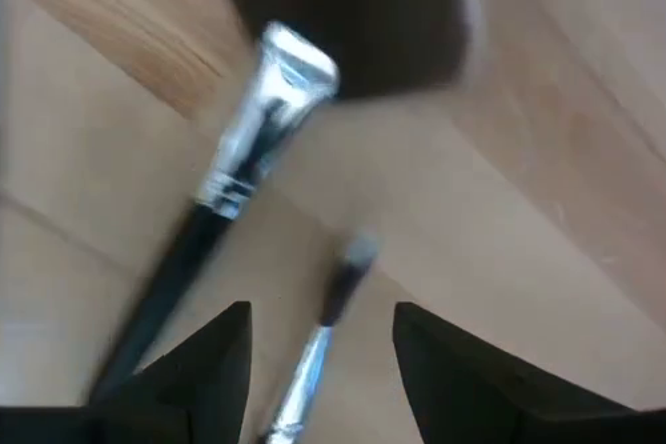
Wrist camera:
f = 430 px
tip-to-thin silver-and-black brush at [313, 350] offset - 0.0 inches left, 1.0 inches down, 0.9 inches forward
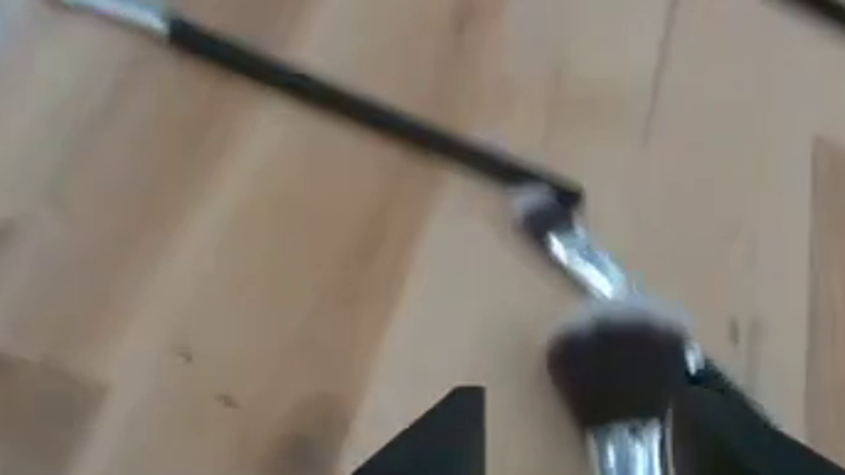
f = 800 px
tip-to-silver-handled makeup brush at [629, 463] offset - 0.5 inches right, 1.2 inches down, 1.5 inches forward
